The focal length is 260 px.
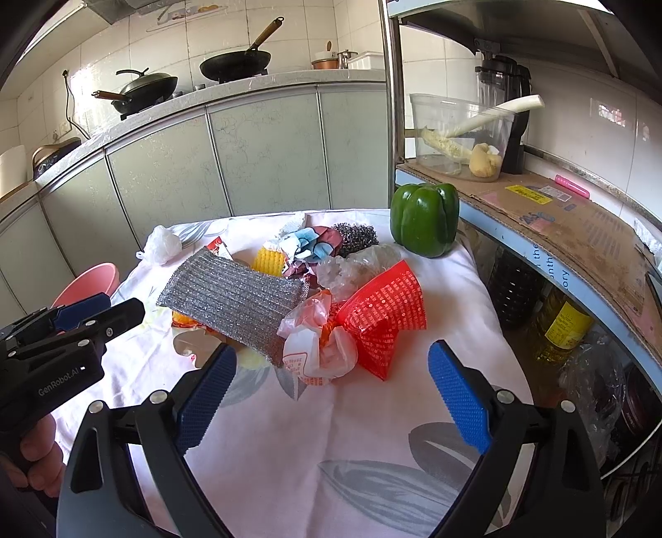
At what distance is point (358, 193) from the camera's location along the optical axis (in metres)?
1.05

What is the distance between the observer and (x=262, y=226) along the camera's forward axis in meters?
0.38

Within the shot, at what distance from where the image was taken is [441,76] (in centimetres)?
63.2

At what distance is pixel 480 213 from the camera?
0.34 metres

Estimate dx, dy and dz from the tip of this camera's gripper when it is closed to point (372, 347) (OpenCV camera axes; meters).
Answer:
(0.028, 0.016, 0.044)

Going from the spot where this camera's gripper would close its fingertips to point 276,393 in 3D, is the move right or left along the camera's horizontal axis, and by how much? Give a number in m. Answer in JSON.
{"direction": "left", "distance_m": 0.045}

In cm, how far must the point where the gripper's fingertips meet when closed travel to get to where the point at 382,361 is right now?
6.4

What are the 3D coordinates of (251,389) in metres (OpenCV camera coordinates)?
(-0.066, 0.094, 0.184)

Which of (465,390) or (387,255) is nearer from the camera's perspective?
(465,390)

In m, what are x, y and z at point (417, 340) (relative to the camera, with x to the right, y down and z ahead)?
(0.074, 0.058, 0.207)

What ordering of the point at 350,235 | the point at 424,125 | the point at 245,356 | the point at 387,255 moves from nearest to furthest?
the point at 245,356
the point at 387,255
the point at 350,235
the point at 424,125

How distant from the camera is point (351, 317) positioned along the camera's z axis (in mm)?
183

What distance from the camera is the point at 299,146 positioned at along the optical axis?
835 mm

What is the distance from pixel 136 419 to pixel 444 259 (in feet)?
1.01

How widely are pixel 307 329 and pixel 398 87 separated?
0.50 metres

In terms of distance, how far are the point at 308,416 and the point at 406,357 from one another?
3.62 inches

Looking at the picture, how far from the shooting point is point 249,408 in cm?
17.0

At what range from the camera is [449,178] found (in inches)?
16.05

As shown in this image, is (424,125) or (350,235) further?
(424,125)

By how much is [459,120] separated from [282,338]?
49.0 centimetres

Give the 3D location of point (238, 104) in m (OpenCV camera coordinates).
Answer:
(-0.308, -0.555, 0.660)

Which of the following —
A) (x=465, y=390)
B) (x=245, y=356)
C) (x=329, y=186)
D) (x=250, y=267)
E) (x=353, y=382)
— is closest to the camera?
(x=465, y=390)

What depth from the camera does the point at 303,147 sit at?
0.84m

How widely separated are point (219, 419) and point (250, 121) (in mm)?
853

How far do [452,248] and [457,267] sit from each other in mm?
37

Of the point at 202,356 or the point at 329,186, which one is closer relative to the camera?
the point at 202,356

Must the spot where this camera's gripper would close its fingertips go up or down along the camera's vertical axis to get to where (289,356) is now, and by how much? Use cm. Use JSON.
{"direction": "down", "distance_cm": 2.3}
